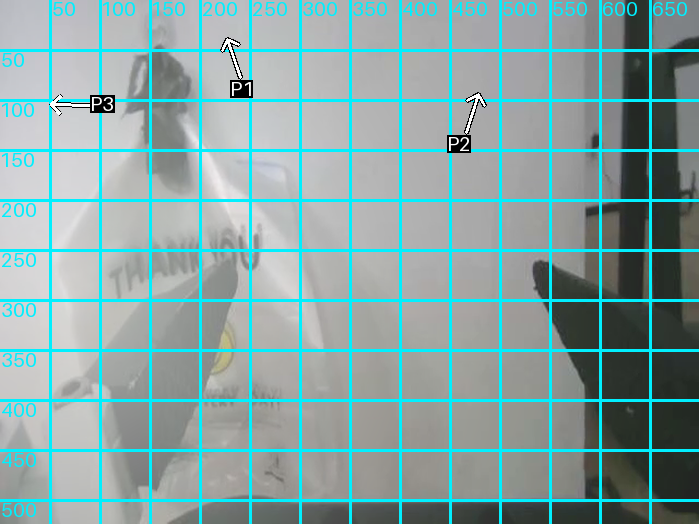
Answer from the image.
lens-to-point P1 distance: 421 millimeters.
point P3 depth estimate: 432 millimeters.
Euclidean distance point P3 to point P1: 228 millimeters.
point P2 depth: 431 millimeters.
